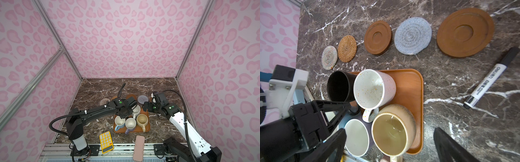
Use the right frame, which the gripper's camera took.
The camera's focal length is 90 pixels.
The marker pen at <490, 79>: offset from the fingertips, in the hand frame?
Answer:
right: 21.1 centimetres, up: 0.5 centimetres, forward: 11.0 centimetres
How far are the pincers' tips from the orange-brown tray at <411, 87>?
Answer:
18.6 centimetres
